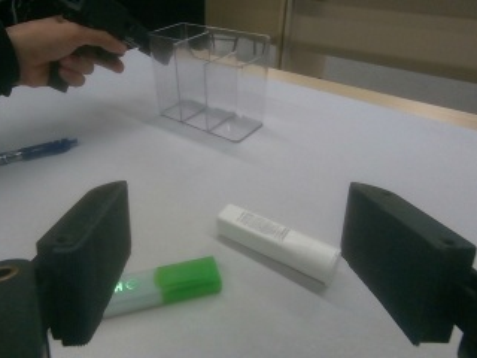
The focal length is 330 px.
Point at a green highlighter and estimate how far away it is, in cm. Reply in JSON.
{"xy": [187, 279], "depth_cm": 20.7}
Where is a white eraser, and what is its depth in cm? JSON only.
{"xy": [294, 249], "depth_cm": 21.4}
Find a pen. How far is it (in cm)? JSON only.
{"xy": [57, 146], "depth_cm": 35.6}
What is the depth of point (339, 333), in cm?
19.1
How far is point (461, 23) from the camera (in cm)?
128.0
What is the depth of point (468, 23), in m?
1.268
